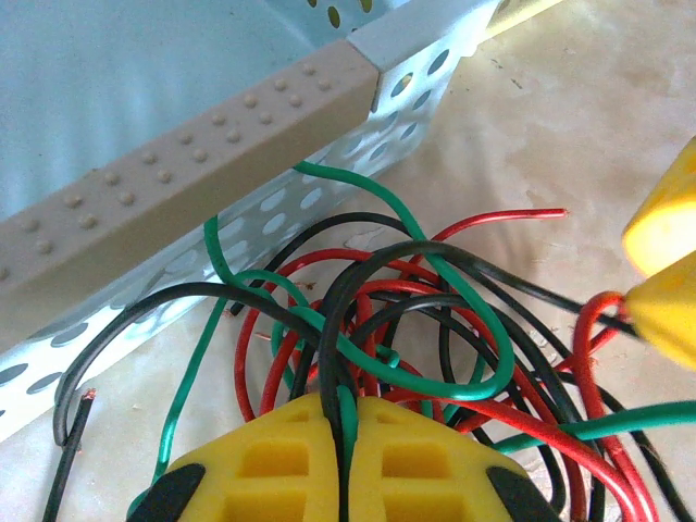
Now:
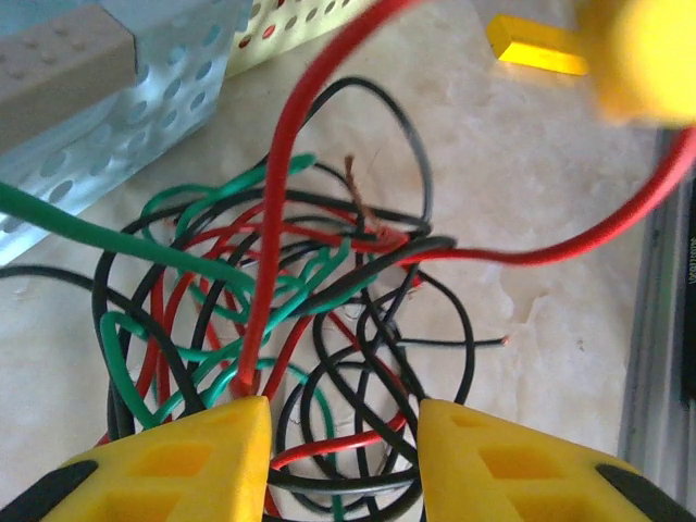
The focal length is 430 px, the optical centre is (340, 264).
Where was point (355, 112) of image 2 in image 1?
[549, 108]
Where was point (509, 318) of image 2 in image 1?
out of view
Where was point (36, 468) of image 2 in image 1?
hidden
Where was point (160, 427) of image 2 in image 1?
on the gripper
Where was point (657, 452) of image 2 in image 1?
out of view
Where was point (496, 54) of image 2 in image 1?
out of view
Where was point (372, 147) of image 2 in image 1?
[570, 147]
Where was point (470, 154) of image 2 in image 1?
out of view
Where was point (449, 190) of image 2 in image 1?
hidden
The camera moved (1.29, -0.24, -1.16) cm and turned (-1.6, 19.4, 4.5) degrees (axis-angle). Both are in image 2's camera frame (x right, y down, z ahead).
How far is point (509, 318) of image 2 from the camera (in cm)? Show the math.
In image 1: out of view, so can't triangulate
Depth: about 20.7 cm
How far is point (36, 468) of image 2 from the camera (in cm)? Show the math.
In image 1: hidden, so can't triangulate
Depth: about 12.0 cm
